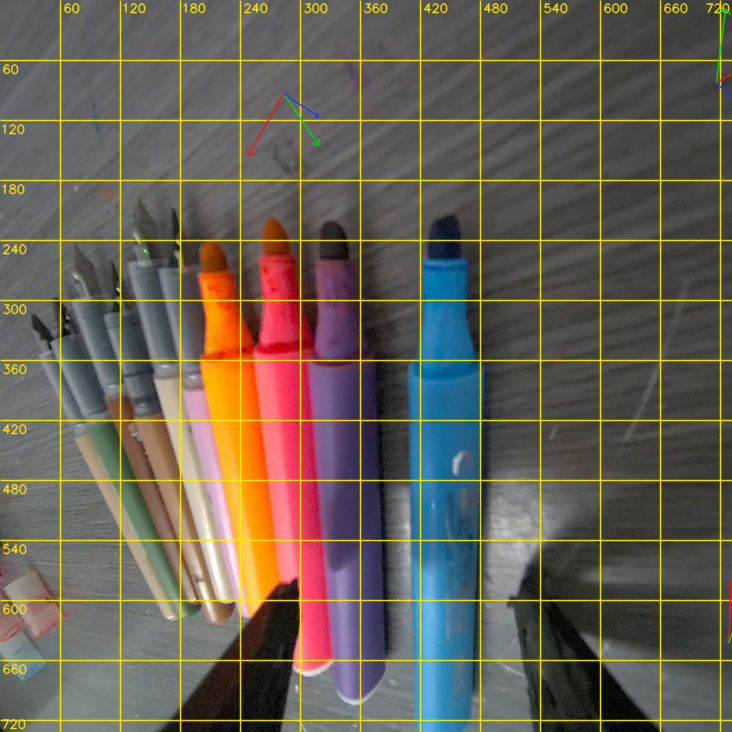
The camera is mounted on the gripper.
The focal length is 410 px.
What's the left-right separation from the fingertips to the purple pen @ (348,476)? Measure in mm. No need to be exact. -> 13 mm to the left
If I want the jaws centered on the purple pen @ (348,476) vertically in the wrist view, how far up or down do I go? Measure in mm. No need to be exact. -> 25 mm up
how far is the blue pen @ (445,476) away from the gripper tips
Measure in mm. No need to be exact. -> ~33 mm
